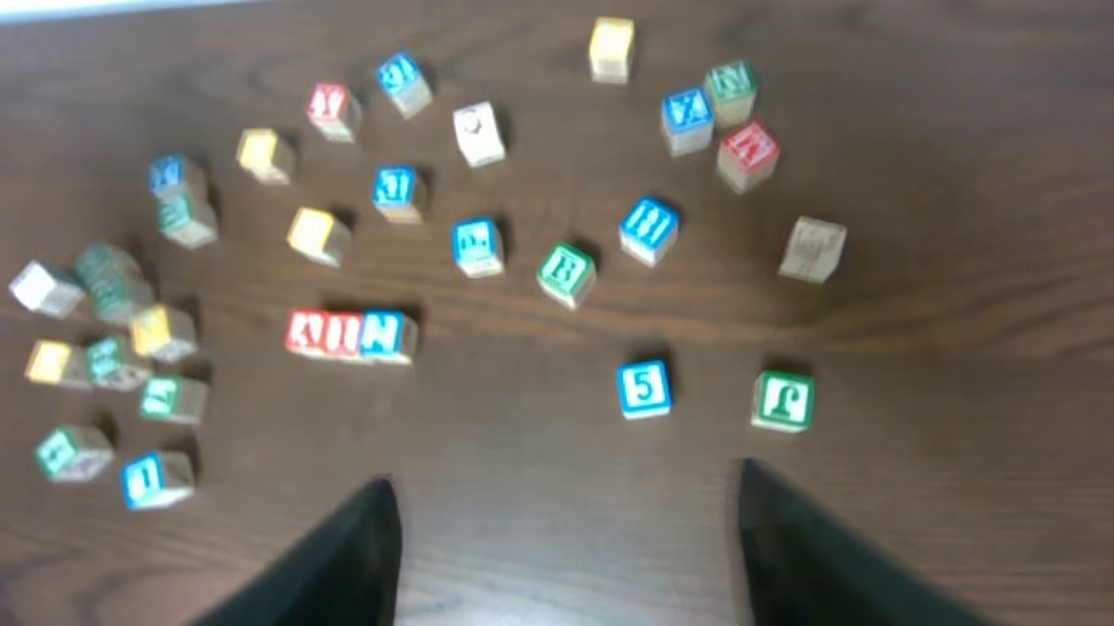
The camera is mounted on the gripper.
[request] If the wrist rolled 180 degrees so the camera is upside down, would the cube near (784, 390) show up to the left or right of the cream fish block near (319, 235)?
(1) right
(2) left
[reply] 2
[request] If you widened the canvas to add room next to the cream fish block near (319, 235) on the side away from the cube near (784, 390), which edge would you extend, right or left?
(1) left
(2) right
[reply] 1
